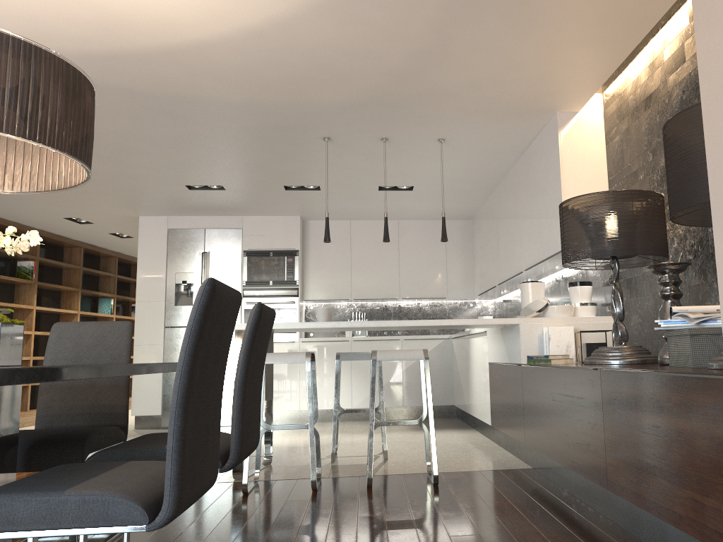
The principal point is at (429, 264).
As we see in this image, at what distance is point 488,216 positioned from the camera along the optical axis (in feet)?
23.1

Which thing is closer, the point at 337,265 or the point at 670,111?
the point at 670,111

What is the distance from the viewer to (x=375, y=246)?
796 centimetres

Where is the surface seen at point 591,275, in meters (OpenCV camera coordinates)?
(1.24, 0.08, 4.78)

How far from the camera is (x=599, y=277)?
461 centimetres

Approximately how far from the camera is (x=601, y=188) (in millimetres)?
4483

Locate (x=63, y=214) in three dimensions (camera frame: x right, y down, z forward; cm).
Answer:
(-428, -59, 727)

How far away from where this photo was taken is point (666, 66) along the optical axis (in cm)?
362

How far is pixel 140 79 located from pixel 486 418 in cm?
376

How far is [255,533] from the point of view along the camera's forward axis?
276 cm

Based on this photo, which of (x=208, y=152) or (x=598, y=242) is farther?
(x=208, y=152)

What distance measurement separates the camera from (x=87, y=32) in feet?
10.8

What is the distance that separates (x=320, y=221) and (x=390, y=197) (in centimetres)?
142

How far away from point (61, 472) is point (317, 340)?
5.90 meters

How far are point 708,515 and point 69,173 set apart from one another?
2.40 meters

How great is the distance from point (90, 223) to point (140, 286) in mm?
1241

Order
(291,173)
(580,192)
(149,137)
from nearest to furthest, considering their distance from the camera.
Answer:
(580,192) → (149,137) → (291,173)

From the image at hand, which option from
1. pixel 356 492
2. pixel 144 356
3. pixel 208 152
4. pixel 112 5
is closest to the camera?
pixel 112 5

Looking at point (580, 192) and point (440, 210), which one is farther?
point (440, 210)

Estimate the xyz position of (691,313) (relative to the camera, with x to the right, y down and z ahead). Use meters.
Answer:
(1.08, 0.20, 2.56)

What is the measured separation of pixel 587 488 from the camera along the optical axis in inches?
122

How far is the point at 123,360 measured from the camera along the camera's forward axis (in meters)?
2.92

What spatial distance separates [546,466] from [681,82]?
2.38 metres
